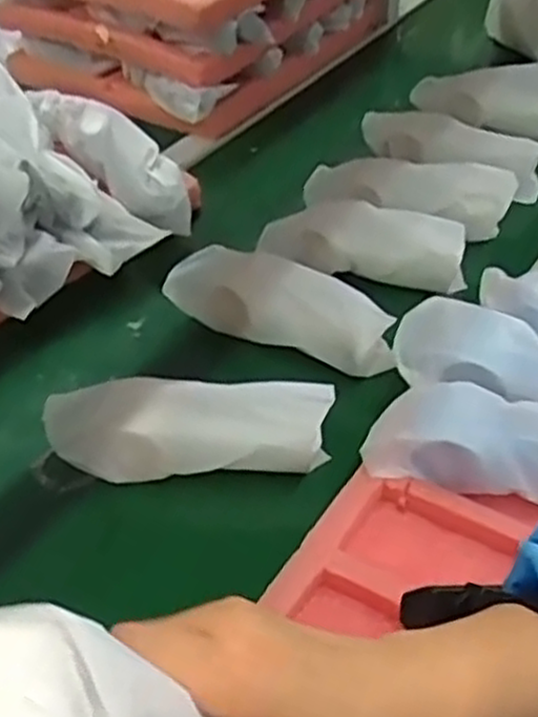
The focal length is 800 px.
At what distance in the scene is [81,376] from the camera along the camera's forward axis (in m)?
0.704

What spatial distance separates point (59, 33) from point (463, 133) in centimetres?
50.1

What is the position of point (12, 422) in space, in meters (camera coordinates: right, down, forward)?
(-0.223, 0.057, 0.700)

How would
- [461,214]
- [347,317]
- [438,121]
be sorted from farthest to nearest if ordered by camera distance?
[438,121]
[461,214]
[347,317]

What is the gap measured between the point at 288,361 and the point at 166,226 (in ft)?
0.648

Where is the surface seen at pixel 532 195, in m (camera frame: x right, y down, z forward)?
(0.287, -0.175, 0.887)

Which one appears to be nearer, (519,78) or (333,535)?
(333,535)

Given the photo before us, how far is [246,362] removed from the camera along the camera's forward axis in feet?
2.323

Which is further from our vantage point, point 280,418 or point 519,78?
point 519,78

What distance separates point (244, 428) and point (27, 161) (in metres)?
0.330

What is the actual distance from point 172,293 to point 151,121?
384 millimetres

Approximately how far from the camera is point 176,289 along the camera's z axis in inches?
28.28

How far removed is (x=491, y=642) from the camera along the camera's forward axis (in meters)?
0.343

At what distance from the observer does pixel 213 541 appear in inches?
24.05

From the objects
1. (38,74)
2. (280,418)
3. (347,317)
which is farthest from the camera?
(38,74)

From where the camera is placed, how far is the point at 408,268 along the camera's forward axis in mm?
744

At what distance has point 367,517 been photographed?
1.756 ft

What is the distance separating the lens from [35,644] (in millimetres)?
204

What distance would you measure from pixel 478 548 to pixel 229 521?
7.62 inches

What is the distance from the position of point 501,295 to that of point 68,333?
1.249ft

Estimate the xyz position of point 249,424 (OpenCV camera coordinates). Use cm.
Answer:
(-1.3, 4.7, 55.9)

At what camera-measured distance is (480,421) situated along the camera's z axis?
0.520 metres

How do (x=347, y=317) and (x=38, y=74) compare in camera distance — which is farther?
(x=38, y=74)
